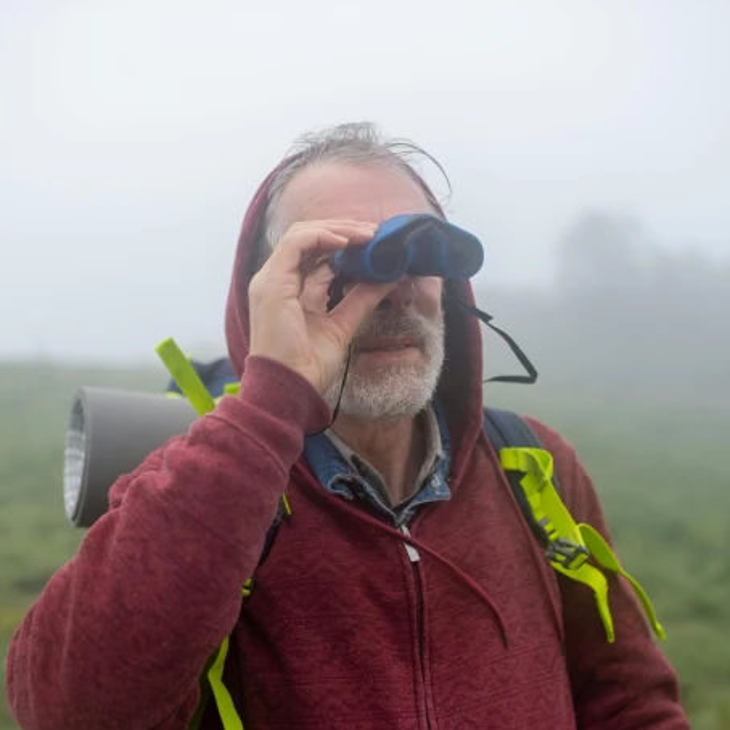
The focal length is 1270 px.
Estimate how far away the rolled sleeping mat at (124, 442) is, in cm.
116.2
